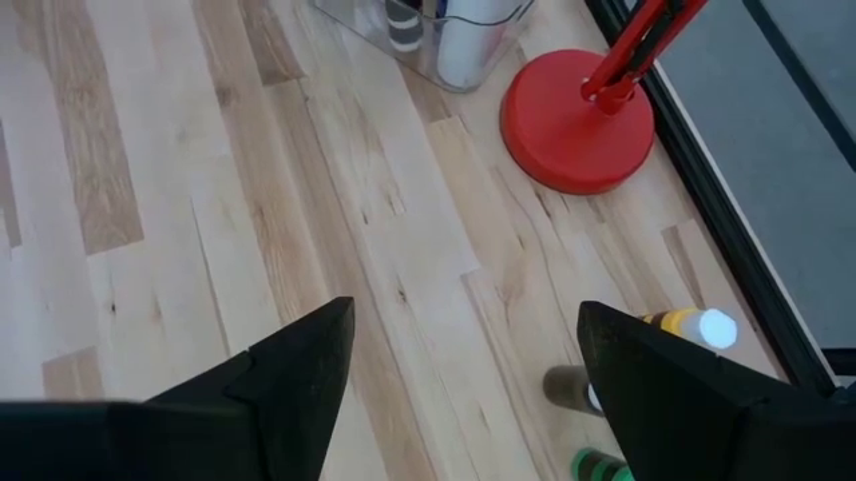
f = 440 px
**I need to center on the green paint bottle near (590, 462). Shift left or right?**
right

**vertical offset, wrist-cam image, gripper line to the green paint bottle near (590, 462)**
21.9 centimeters down

**How far does the green paint bottle near (590, 462) lie from the point of view of this shot?**
33.0 centimeters

